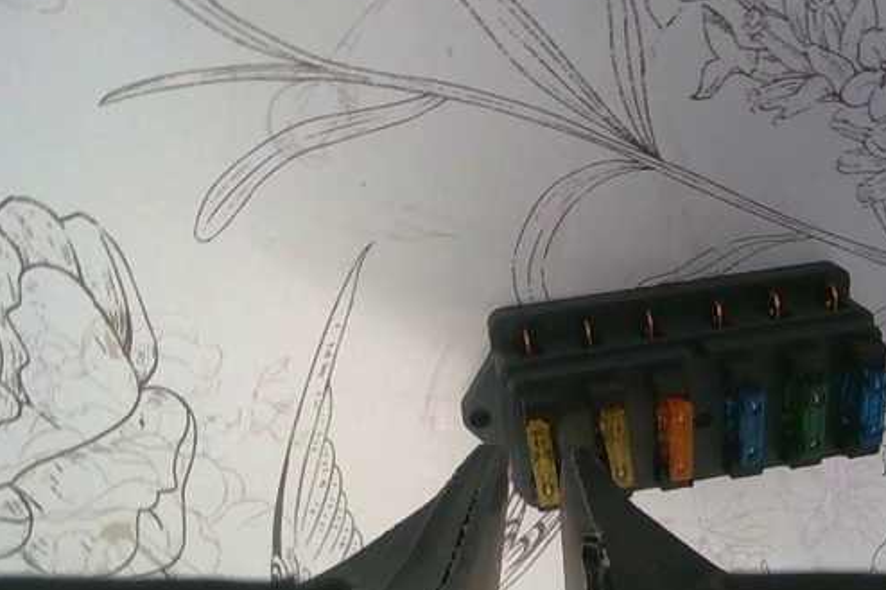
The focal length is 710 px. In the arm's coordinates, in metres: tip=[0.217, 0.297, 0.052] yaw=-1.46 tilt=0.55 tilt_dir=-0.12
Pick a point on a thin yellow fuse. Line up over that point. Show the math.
Thin yellow fuse: at (540, 440)
Spot straight below the gripper: (510, 433)
Error right in the picture ≈ 0.006 m
Error up in the picture ≈ -0.001 m
Picture right, in the arm's axes = (cos(yaw), sin(yaw)) = (cos(-1.46), sin(-1.46)) = (0.111, -0.994)
Picture up, in the arm's axes = (-sin(yaw), cos(yaw)) = (0.994, 0.111)
Move = error right × picture right + error up × picture up = 0.006 × (0.111, -0.994) + (-0.001) × (0.994, 0.111) = (0.000, -0.006) m
New position = tip + move = (0.217, 0.297) + (0.000, -0.006) = (0.217, 0.291) m
Distance to move = √(0.000² + (-0.006)²) = 0.006 m
Lined up already (within 0.02 m)? 0.006 < 0.02, so yes
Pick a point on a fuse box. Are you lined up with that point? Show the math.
Fuse box: at (747, 373)
Spot straight below the gripper: (510, 433)
Error right in the picture ≈ 0.054 m
Error up in the picture ≈ 0.013 m
Picture right, in the arm's axes = (cos(yaw), sin(yaw)) = (cos(-1.46), sin(-1.46)) = (0.111, -0.994)
Picture up, in the arm's axes = (-sin(yaw), cos(yaw)) = (0.994, 0.111)
Move = error right × picture right + error up × picture up = 0.054 × (0.111, -0.994) + 0.013 × (0.994, 0.111) = (0.019, -0.052) m
New position = tip + move = (0.217, 0.297) + (0.019, -0.052) = (0.236, 0.245) m
Distance to move = √(0.019² + (-0.052)²) = 0.055 m
Lined up (within 0.02 m)? 0.055 ≥ 0.02, so no
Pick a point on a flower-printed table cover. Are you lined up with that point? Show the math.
Flower-printed table cover: at (264, 176)
Spot straight below the gripper: (510, 433)
Error right in the picture ≈ -0.054 m
Error up in the picture ≈ 0.056 m
Picture right, in the arm's axes = (cos(yaw), sin(yaw)) = (cos(-1.46), sin(-1.46)) = (0.111, -0.994)
Picture up, in the arm's axes = (-sin(yaw), cos(yaw)) = (0.994, 0.111)
Move = error right × picture right + error up × picture up = -0.054 × (0.111, -0.994) + 0.056 × (0.994, 0.111) = (0.050, 0.060) m
New position = tip + move = (0.217, 0.297) + (0.050, 0.060) = (0.267, 0.357) m
Distance to move = √(0.050² + 0.060²) = 0.078 m
Lined up (within 0.02 m)? 0.078 ≥ 0.02, so no
